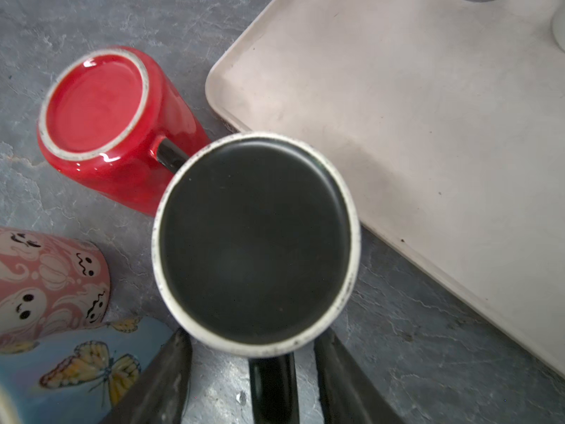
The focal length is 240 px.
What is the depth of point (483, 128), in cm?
17.3
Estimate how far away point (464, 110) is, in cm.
17.8
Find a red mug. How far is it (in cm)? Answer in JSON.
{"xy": [101, 110], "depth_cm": 13.5}
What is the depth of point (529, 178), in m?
0.159
